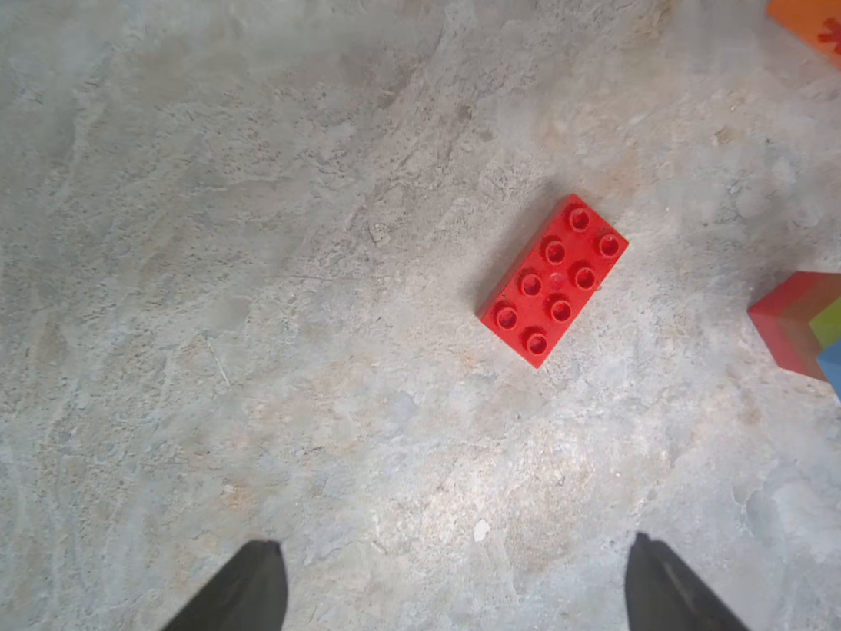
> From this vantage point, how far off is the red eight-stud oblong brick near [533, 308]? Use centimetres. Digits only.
21.0
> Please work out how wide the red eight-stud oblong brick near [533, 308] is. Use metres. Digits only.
0.032
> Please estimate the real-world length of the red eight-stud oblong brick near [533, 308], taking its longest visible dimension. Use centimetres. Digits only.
6.2
